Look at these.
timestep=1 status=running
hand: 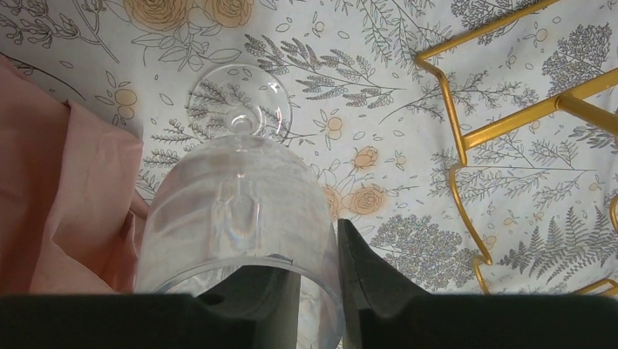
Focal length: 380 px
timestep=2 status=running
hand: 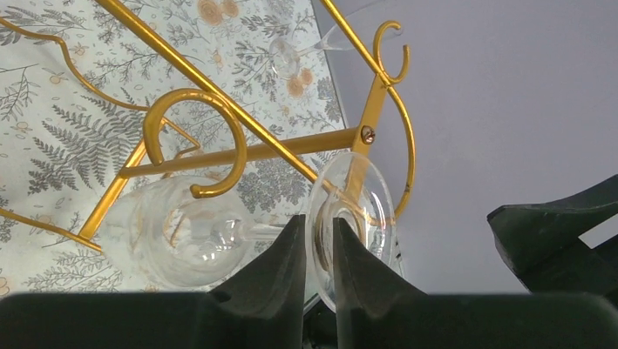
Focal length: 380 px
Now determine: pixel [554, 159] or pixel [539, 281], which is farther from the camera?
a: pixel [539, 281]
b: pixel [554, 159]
b: pixel [554, 159]
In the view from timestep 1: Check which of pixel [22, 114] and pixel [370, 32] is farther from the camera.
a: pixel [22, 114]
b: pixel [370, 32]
b: pixel [370, 32]
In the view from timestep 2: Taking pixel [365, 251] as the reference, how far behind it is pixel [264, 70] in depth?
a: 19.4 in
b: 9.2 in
a: 19.4 in
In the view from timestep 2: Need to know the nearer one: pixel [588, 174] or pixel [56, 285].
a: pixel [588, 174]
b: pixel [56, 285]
b: pixel [56, 285]
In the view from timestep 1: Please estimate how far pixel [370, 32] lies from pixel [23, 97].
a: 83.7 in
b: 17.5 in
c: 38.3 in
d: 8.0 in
d: 8.0 in
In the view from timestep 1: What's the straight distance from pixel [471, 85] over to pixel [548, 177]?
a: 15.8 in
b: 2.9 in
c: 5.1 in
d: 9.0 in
c: 5.1 in
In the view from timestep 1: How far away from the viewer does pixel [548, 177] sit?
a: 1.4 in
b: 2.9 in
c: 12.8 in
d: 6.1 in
c: 12.8 in
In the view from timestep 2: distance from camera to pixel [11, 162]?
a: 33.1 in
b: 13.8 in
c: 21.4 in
b: 13.8 in
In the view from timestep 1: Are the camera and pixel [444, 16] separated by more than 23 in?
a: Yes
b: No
b: No
